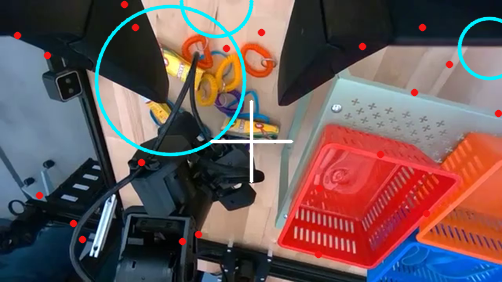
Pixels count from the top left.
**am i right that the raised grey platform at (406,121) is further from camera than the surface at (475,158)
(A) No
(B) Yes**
B

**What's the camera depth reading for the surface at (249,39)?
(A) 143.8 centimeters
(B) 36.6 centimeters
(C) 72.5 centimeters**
B

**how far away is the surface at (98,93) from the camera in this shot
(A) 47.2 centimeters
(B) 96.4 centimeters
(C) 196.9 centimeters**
A

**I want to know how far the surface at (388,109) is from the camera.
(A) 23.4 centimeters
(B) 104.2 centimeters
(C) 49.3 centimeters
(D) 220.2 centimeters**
A

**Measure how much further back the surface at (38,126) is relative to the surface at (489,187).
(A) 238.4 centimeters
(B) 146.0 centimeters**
B

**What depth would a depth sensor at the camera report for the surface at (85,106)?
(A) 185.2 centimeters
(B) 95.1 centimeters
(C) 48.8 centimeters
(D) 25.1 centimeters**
C

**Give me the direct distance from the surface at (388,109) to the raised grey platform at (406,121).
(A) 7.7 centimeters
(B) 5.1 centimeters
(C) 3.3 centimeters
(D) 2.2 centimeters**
D

